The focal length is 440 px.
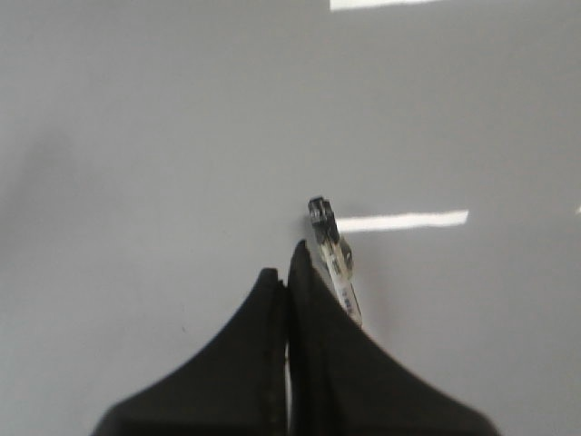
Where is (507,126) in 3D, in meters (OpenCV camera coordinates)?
(0.199, -0.065, 0.413)

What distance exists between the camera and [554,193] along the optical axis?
0.41 meters

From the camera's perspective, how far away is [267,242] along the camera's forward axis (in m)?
0.41

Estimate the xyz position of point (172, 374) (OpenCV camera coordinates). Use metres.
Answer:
(-0.018, 0.027, 0.070)

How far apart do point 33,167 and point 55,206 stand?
0.04m

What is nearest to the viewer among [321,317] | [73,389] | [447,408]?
[447,408]

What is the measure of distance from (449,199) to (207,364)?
1.218 ft

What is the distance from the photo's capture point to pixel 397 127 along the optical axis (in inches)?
16.32

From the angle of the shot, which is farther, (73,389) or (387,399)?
(73,389)

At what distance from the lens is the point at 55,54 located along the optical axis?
425mm

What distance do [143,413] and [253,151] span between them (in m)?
0.37

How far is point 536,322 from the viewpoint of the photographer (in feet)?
1.30

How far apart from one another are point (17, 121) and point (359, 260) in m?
0.34

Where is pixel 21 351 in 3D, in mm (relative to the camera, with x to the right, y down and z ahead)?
(-240, 136, 399)

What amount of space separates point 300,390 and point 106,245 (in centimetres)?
36.1

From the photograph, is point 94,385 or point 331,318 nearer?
point 331,318

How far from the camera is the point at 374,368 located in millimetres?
74

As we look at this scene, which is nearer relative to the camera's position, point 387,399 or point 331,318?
point 387,399

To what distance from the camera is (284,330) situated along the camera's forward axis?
106mm

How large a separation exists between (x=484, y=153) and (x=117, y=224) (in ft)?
1.12

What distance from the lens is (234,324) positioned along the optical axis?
9.1cm

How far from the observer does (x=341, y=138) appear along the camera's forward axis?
0.41m

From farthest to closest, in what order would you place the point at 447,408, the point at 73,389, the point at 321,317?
the point at 73,389 > the point at 321,317 > the point at 447,408
